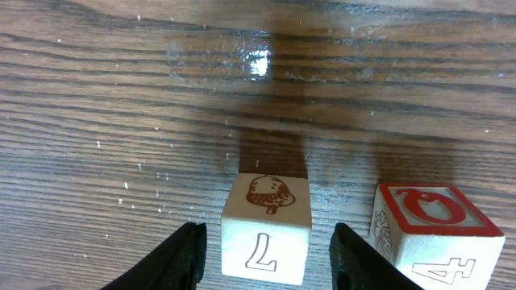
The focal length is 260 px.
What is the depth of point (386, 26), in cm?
8.5
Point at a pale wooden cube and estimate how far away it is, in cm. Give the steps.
Position in the image: (266, 218)
Edge pixels: (221, 220), (309, 233)
Apparent size = sqrt((309 - 221)^2 + (233 - 220)^2) = 89 px
Actual size ≈ 3.0 cm
Distance from the camera = focal length * actual size / apparent size = 260 * 3.0 / 89 = 8.8 cm
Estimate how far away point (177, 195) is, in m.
0.122
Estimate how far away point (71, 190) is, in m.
0.129
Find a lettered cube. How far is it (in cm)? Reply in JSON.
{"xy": [438, 238], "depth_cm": 7.9}
